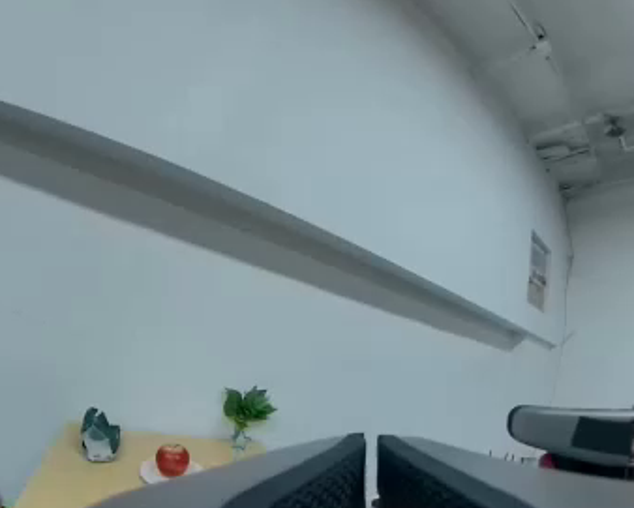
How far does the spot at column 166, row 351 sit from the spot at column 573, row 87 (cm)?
~292.9 centimetres
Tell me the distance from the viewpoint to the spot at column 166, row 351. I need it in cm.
The spot at column 166, row 351 sits about 82.2 centimetres away.
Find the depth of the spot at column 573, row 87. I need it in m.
1.496 metres, roughly.
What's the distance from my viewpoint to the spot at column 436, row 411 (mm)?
1298 millimetres from the camera.
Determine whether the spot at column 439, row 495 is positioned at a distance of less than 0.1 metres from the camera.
yes
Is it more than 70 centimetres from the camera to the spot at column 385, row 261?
yes
